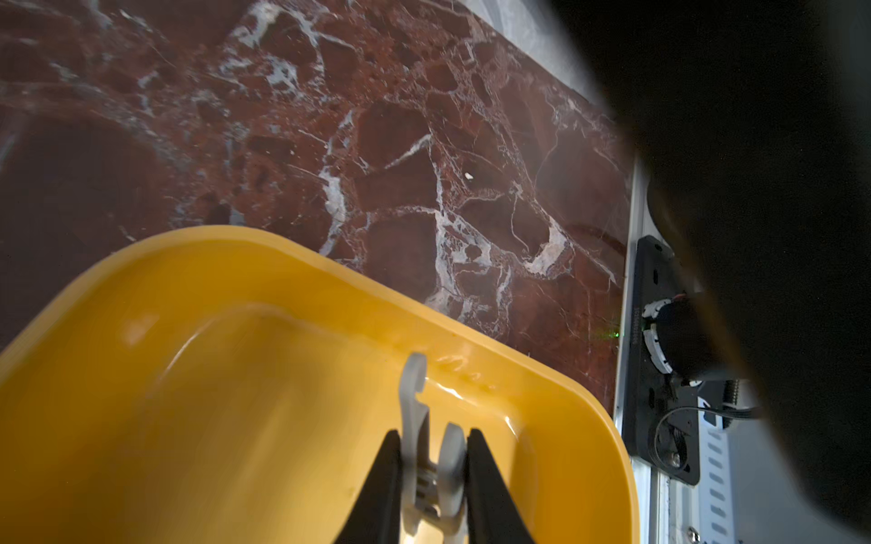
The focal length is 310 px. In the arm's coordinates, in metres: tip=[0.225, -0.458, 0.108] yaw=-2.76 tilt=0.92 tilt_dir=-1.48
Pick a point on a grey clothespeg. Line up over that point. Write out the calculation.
Grey clothespeg: pixel (408, 408)
Spot straight below the gripper: (433, 442)
Gap right in the picture ≈ -0.012 m
Gap up in the picture ≈ 0.009 m
Picture right, in the arm's axes = (cos(yaw), sin(yaw)) = (cos(-2.76), sin(-2.76)) = (-0.928, -0.372)
Picture up, in the arm's axes = (-sin(yaw), cos(yaw)) = (0.372, -0.928)
Move = gap right × picture right + gap up × picture up = -0.012 × (-0.928, -0.372) + 0.009 × (0.372, -0.928) = (0.014, -0.004) m
Goal = tip + move = (0.225, -0.458) + (0.014, -0.004) = (0.239, -0.462) m
Length of the move = √(0.014² + (-0.004)²) = 0.015 m
Lined up already (within 0.02 m)? 0.015 < 0.02, so yes
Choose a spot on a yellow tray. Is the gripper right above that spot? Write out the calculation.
Yellow tray: pixel (188, 376)
Spot straight below the gripper: (433, 442)
Gap right in the picture ≈ -0.095 m
Gap up in the picture ≈ 0.022 m
Picture right, in the arm's axes = (cos(yaw), sin(yaw)) = (cos(-2.76), sin(-2.76)) = (-0.928, -0.372)
Picture up, in the arm's axes = (-sin(yaw), cos(yaw)) = (0.372, -0.928)
Move = gap right × picture right + gap up × picture up = -0.095 × (-0.928, -0.372) + 0.022 × (0.372, -0.928) = (0.096, 0.015) m
Goal = tip + move = (0.225, -0.458) + (0.096, 0.015) = (0.321, -0.443) m
Length of the move = √(0.096² + 0.015²) = 0.097 m
Lined up (within 0.02 m)? 0.097 ≥ 0.02, so no
